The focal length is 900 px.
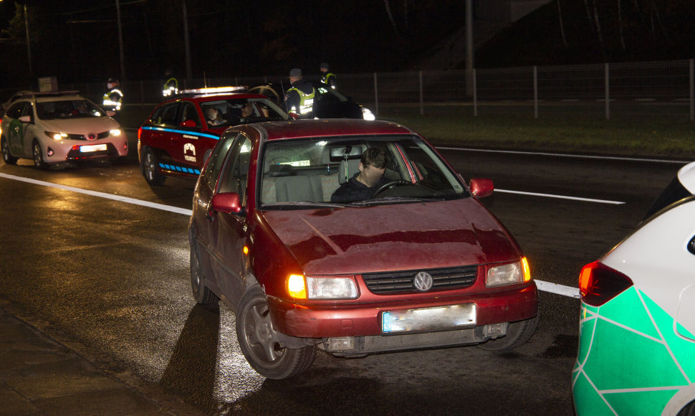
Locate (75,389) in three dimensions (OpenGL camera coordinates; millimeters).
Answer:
(-1581, -1056, -5203)

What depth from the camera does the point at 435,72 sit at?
31812mm

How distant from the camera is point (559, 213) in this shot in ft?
36.2

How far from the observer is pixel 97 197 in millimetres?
13906

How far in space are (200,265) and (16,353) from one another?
64.8 inches

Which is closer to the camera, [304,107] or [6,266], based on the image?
[6,266]

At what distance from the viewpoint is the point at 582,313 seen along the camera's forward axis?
143 inches

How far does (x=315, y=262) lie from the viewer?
507cm

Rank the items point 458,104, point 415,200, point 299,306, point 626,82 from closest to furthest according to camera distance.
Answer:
point 299,306, point 415,200, point 626,82, point 458,104

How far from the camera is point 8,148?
779 inches

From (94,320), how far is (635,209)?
272 inches

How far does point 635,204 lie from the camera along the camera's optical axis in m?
11.4

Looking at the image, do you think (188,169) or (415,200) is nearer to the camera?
(415,200)

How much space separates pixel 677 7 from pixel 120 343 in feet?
155

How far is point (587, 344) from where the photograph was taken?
356cm

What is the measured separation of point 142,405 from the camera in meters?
4.96

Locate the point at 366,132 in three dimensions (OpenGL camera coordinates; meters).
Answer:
(0.14, 0.55, -6.51)

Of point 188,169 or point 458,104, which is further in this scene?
point 458,104

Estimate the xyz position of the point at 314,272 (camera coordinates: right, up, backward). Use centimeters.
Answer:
(-19, -36, -501)

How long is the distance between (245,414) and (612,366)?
2260mm

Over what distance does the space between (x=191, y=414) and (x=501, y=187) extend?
9361 millimetres

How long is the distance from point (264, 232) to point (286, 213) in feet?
1.05

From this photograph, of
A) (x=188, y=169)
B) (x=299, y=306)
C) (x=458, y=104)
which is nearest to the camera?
(x=299, y=306)
